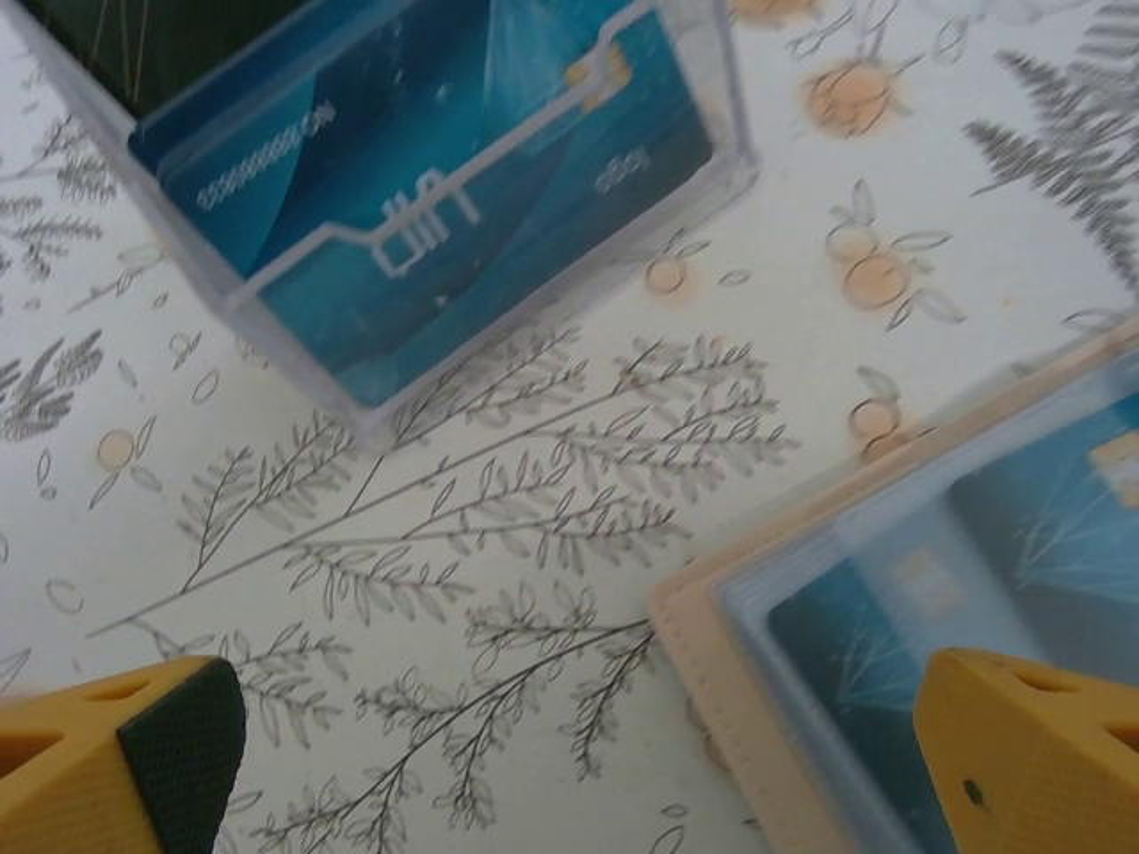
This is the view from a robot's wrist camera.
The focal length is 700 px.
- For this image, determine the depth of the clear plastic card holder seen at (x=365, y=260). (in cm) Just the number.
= 13
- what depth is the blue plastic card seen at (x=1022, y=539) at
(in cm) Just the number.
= 12
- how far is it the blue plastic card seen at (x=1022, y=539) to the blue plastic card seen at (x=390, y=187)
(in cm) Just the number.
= 13
